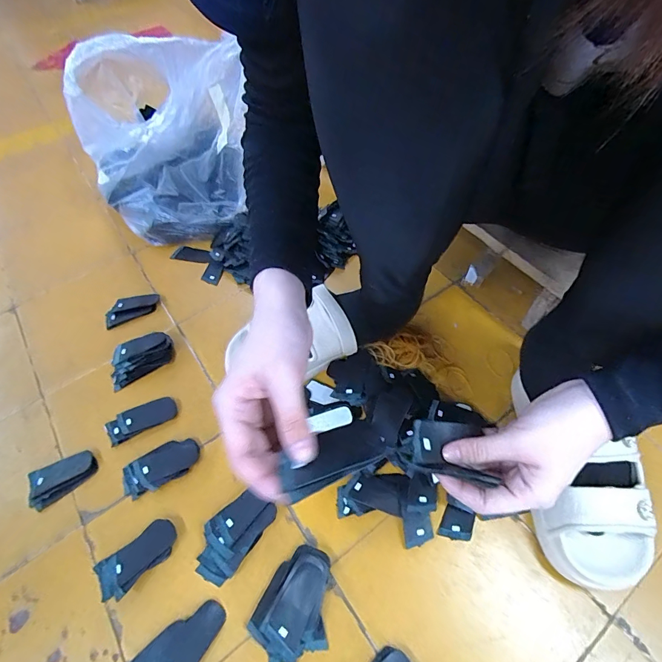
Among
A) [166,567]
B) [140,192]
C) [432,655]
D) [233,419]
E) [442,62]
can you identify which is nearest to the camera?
[233,419]

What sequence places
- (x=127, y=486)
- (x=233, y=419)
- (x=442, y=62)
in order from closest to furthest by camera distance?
(x=233, y=419) < (x=442, y=62) < (x=127, y=486)

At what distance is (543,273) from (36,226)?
89.2 cm

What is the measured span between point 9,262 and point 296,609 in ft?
2.384

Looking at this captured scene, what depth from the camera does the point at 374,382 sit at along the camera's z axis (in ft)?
1.627

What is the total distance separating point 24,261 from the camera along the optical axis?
0.684 metres

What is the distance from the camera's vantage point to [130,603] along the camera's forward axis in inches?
15.24

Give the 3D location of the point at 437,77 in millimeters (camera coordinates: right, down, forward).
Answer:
(80, -190, 282)

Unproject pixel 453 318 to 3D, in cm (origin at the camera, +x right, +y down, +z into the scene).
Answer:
(18.6, -1.9, 57.3)

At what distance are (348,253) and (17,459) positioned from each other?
0.545 meters

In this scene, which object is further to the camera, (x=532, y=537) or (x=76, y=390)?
(x=76, y=390)

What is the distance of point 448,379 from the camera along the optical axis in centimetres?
51.6

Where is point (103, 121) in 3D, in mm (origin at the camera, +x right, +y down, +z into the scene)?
(-341, -313, 565)

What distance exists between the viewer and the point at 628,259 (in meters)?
0.306

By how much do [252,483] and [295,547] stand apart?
232 millimetres

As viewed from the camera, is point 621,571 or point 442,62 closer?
point 442,62

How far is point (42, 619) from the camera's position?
15.06 inches

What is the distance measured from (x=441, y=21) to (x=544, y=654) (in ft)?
1.788

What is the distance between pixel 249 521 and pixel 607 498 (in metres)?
0.368

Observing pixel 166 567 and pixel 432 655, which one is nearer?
pixel 432 655

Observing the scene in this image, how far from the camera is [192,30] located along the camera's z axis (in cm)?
161.4

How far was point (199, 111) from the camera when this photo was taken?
1.958 ft

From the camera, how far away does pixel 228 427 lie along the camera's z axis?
23.9 centimetres
